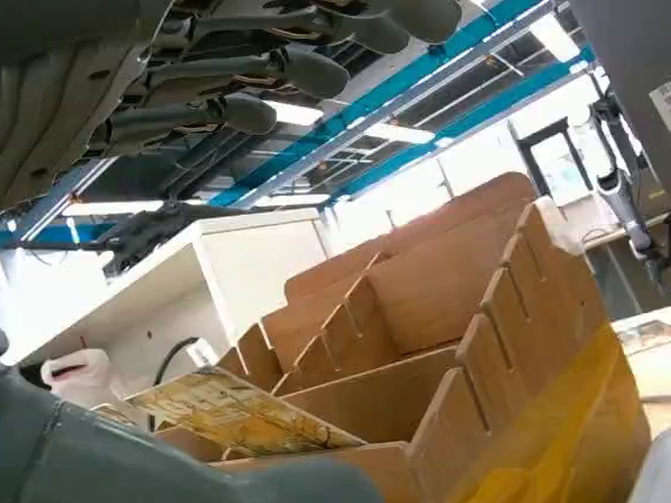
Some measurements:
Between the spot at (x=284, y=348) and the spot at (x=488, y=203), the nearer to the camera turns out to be the spot at (x=488, y=203).
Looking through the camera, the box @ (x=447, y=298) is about 10 inches away.
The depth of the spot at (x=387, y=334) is 11 inches.
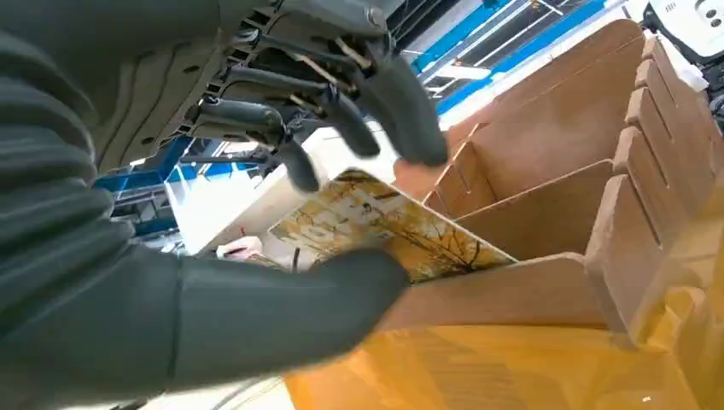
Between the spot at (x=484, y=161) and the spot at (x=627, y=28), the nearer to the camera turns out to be the spot at (x=627, y=28).
